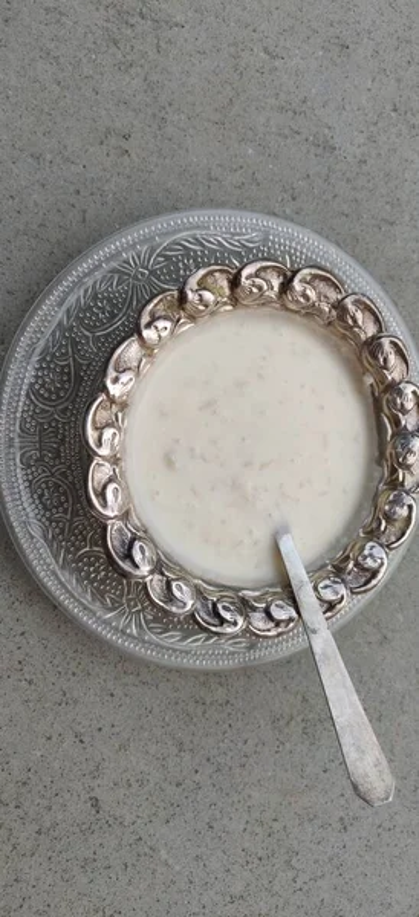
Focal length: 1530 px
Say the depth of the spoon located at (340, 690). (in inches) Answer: Looks like 20.3 in.
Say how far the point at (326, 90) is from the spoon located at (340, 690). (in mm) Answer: It's about 224 mm.
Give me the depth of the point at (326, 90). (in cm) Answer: About 57.3 cm from the camera.
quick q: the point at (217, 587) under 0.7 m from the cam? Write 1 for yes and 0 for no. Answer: 1
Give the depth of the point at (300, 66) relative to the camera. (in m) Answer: 0.570 m or so.
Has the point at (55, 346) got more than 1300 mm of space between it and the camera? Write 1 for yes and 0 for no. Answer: 0
